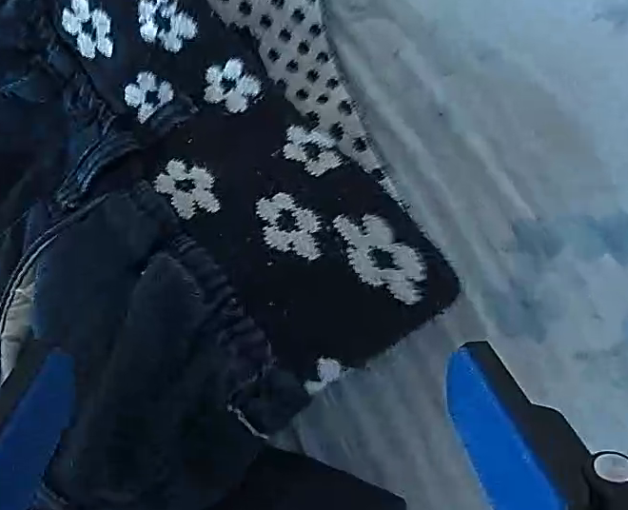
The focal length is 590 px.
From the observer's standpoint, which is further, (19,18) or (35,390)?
(19,18)

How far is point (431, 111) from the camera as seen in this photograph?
0.594 ft

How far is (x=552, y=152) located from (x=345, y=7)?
91mm

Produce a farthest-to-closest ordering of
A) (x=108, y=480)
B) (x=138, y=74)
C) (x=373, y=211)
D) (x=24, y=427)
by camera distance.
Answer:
1. (x=138, y=74)
2. (x=373, y=211)
3. (x=108, y=480)
4. (x=24, y=427)

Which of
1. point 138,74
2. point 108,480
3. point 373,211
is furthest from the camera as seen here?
point 138,74

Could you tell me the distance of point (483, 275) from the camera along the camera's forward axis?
16.4 cm

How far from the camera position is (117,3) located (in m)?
0.179

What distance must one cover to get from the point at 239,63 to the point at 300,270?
0.237 feet

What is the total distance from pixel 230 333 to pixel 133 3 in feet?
0.383

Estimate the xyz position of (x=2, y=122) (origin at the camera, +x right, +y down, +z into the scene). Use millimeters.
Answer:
(-115, -48, 192)

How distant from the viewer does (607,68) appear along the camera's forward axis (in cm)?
16.9

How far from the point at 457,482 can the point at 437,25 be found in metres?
0.146

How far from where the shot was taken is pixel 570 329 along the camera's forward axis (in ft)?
0.503

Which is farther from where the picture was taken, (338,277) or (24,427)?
(338,277)

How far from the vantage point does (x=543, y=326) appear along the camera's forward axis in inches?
6.14

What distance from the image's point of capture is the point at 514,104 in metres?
0.174

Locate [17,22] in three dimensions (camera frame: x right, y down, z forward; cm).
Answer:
(-10.8, -8.4, 18.3)

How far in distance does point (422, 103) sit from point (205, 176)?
74 mm

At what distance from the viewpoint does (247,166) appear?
16.2cm

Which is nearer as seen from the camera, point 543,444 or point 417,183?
point 543,444

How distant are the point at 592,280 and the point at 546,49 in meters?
0.077

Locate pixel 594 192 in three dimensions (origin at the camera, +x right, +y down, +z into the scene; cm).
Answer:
(8.4, -1.6, 16.1)

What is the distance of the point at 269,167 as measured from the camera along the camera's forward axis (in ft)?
0.530
